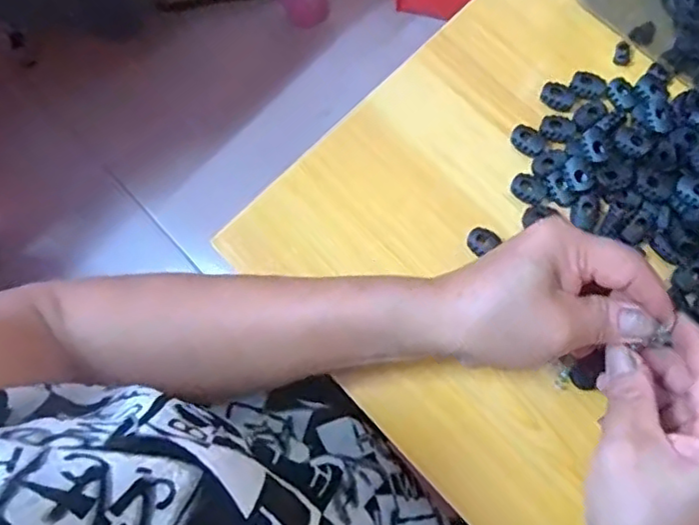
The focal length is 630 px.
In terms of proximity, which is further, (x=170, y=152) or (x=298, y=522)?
(x=170, y=152)

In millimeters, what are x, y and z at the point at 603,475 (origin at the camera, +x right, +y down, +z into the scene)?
(111, 92, 274)

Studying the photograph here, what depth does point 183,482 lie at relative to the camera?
24.1 cm

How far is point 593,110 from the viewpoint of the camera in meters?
0.384

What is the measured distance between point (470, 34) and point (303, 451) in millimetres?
288

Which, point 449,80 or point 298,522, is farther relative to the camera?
point 449,80

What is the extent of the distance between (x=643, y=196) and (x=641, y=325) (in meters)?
0.104

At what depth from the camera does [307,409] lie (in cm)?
38.5

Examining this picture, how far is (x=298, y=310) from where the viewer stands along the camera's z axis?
316 millimetres

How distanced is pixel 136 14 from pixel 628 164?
0.865 meters

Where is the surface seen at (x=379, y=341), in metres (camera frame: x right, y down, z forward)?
(0.016, 0.038, 0.313)

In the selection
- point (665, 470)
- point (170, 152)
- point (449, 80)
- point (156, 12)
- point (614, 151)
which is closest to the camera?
point (665, 470)

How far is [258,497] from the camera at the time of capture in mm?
258

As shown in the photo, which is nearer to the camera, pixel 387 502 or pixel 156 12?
pixel 387 502

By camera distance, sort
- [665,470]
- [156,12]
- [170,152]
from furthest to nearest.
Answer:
[170,152] > [156,12] > [665,470]

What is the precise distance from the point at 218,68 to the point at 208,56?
0.025 m

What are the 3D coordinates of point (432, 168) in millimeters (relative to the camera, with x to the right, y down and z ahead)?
(53, -60, 395)

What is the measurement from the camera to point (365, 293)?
314mm

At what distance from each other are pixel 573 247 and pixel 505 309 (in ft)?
0.142

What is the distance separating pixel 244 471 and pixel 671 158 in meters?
0.285

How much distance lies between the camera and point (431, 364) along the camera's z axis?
37.2cm

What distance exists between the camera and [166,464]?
24.3 centimetres

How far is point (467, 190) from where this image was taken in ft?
1.272
